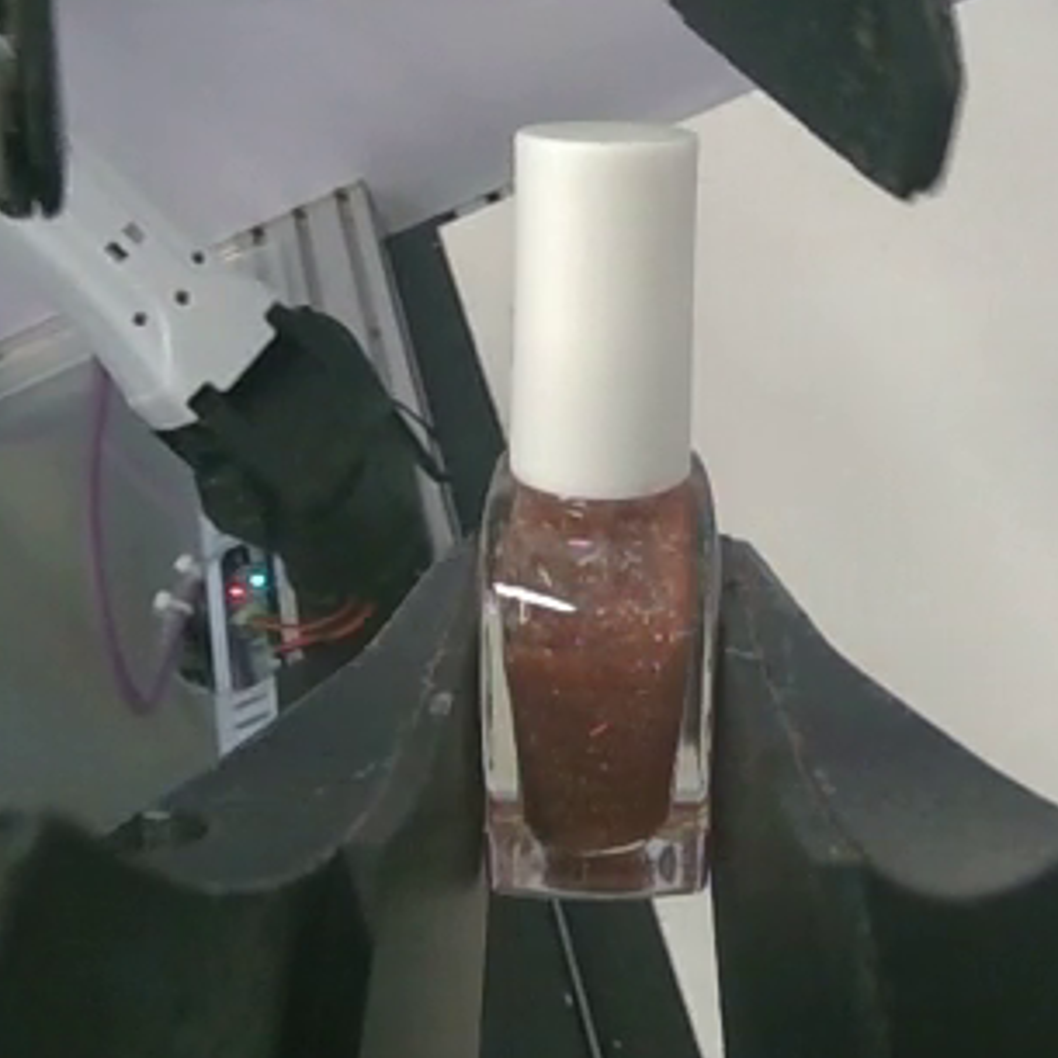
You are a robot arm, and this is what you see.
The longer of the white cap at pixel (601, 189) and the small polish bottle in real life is the small polish bottle.
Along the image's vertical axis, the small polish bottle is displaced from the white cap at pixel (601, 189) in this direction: down.
